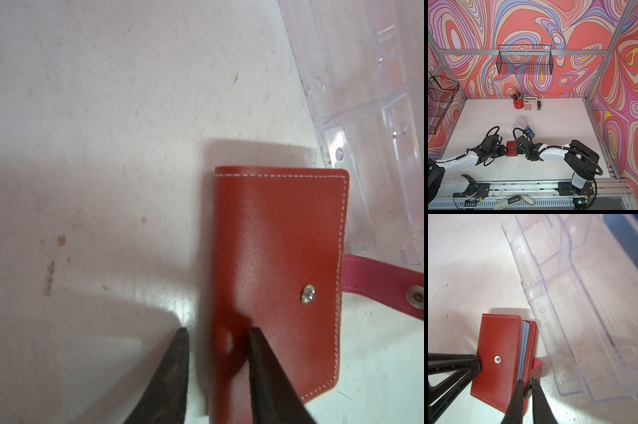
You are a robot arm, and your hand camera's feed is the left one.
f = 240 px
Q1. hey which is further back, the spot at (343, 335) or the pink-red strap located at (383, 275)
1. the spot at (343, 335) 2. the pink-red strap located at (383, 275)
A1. 1

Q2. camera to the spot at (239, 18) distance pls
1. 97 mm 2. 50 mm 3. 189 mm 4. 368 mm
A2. 1

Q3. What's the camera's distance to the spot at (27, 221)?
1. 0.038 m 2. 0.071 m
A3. 2

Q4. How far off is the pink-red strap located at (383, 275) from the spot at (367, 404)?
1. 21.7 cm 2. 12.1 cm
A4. 2

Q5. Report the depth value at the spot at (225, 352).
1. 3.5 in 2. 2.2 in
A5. 1

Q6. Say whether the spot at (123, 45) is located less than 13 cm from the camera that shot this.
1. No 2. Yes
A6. 2

